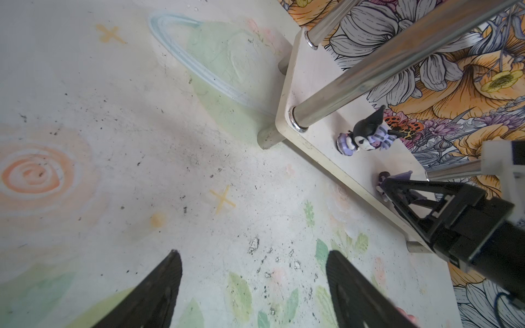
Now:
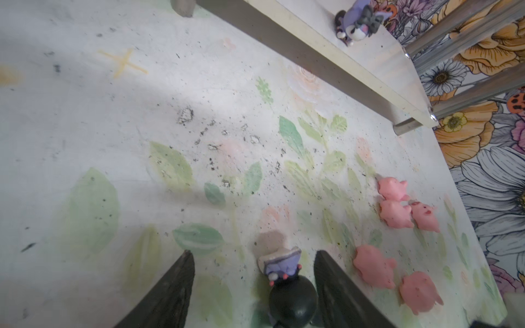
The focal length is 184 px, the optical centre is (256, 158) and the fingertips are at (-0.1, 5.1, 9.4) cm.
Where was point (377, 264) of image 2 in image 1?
out of view
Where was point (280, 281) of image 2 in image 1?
out of view
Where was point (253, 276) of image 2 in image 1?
out of view
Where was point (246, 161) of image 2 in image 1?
[289, 287]
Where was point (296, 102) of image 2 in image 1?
[331, 223]
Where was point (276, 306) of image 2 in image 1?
out of view
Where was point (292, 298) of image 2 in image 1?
out of view
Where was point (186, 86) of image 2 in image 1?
[257, 216]
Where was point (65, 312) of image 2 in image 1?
out of view
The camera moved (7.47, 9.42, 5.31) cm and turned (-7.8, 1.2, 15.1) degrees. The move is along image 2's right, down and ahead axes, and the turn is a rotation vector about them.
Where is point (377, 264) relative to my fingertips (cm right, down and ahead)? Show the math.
In image 1: out of view, so can't triangulate
Depth ≈ 19.4 cm
Right of the camera ≈ 12.9 cm
Down from the camera ≈ 10.6 cm
Offset = (right, down, depth) - fingertips = (12.9, 10.6, 19.4) - (-0.1, 5.1, 9.4) = (13.0, 5.5, 10.0) cm
Would the fingertips close on that exact spot? no
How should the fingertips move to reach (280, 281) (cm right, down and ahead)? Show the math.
In image 1: out of view, so can't triangulate
Depth ≈ 13.5 cm
Right of the camera ≈ 1.8 cm
Down from the camera ≈ 8.5 cm
Offset = (right, down, depth) - fingertips = (1.8, 8.5, 13.5) - (-0.1, 5.1, 9.4) = (1.9, 3.4, 4.1) cm
Would the fingertips close on that exact spot? no
